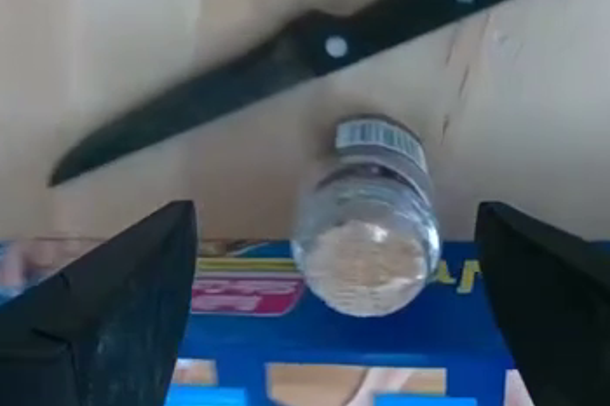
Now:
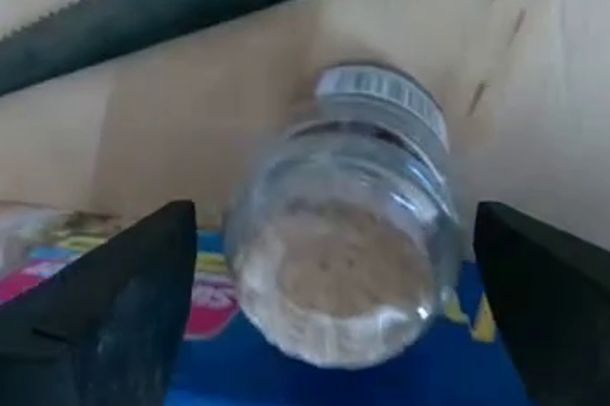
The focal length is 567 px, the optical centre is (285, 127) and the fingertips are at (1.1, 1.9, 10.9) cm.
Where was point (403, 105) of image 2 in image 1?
[394, 148]
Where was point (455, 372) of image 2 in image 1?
[450, 313]
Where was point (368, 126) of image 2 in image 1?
[373, 167]
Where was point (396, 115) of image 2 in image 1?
[390, 156]
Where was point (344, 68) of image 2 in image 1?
[352, 122]
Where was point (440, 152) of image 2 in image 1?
[420, 175]
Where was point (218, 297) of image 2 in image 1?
[284, 287]
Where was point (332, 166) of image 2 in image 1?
[354, 196]
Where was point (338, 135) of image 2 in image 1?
[355, 176]
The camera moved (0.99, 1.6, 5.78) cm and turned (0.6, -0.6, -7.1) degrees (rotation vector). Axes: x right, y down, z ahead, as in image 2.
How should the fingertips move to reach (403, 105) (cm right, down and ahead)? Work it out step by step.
In image 1: (394, 148)
Lens distortion: small
Corrected for the turn = (394, 148) rotated by (-0.6, 0.6, 7.1) degrees = (396, 168)
Disparity in y = 168 - 105 = 63 px
Pixels from centre = 168 - 127 = 41 px
Depth = (focal length × move down - pixels from centre × move ahead) / disparity = (567 × 1.6 - 41 × 5.78) / 63 = (907.2 - 236.98) / 63 = 670.22 / 63 = 10.6 cm
Right of the camera = (x - centre x) × depth / focal length = (403 - 285) × 10.6 / 567 = 2.2 cm
Down from the camera = (y - centre y) × depth / focal length = (105 - 127) × 10.6 / 567 = -0.4 cm
From the fingertips = (right, down, depth) - fingertips = (2.2, -0.4, 10.6) - (1.1, 1.9, 10.9) = (1.1, -2.3, -0.3) cm
Between the fingers? no
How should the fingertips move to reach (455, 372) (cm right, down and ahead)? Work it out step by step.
In image 1: (450, 313)
Lens distortion: small
Corrected for the turn = (450, 313) rotated by (-0.6, 0.6, 7.1) degrees = (432, 340)
Disparity in y = 340 - 372 = -32 px
Pixels from centre = 340 - 127 = 213 px
Depth = (focal length × move down - pixels from centre × move ahead) / disparity = (567 × 1.6 - 213 × 5.78) / (-32) = (907.2 - 1231.14) / (-32) = -323.94 / (-32) = 10.1 cm
Right of the camera = (x - centre x) × depth / focal length = (455 - 285) × 10.1 / 567 = 3.0 cm
Down from the camera = (y - centre y) × depth / focal length = (372 - 127) × 10.1 / 567 = 4.4 cm
From the fingertips = (right, down, depth) - fingertips = (3.0, 4.4, 10.1) - (1.1, 1.9, 10.9) = (1.9, 2.5, -0.8) cm
Between the fingers? no
